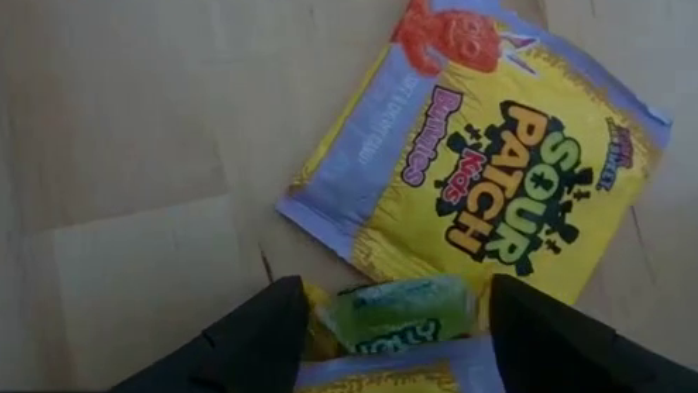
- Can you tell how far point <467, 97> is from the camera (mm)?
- 109 millimeters
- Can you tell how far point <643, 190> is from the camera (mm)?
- 125 millimeters
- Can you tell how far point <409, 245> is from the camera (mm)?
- 106 millimeters
